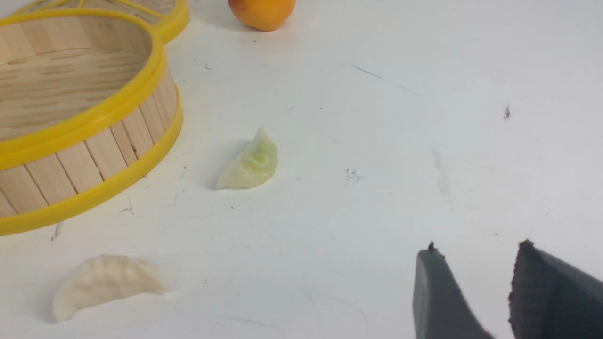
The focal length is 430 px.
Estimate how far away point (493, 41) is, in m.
0.459
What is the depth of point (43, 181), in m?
0.275
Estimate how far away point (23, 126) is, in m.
0.330
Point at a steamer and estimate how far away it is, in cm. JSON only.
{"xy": [93, 118], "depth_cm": 27.7}
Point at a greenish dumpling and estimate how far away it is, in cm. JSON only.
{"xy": [248, 163], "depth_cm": 30.4}
